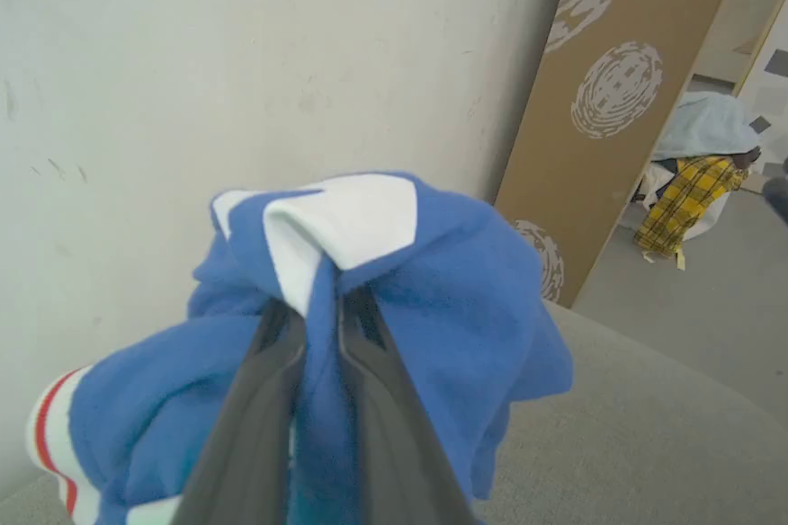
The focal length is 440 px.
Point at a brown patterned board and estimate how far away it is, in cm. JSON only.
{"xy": [619, 89], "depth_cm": 78.9}
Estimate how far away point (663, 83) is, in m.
0.747
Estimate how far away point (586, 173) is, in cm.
88.7
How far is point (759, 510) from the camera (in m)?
0.346
